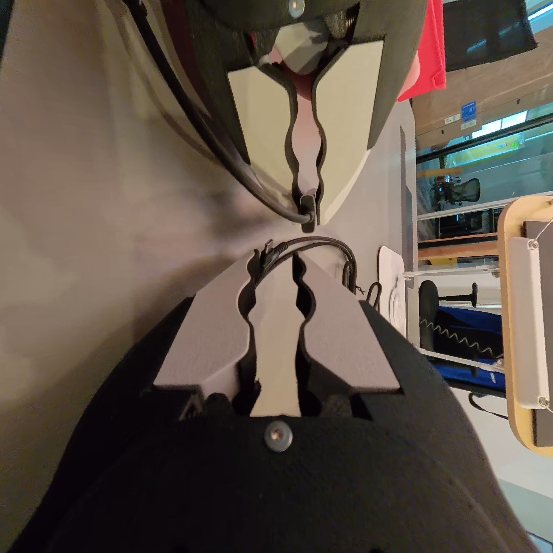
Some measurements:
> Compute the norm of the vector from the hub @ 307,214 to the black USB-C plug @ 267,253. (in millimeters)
Roughly 52 mm.
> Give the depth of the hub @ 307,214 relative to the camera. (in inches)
Roughly 5.2 in.
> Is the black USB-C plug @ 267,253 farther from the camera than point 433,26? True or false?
false
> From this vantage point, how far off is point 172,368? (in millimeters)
Roughly 67 mm.
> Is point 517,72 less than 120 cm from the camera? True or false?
false
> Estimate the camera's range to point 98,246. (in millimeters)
Looks like 101 mm.
